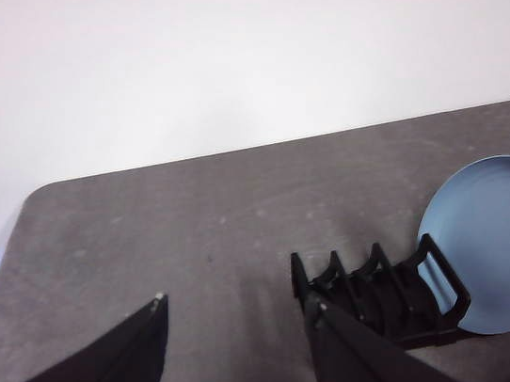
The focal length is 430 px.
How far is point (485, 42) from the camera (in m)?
0.799
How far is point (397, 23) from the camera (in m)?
0.755
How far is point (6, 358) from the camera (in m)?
0.573
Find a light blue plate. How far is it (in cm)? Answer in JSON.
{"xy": [478, 216], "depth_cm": 53.3}
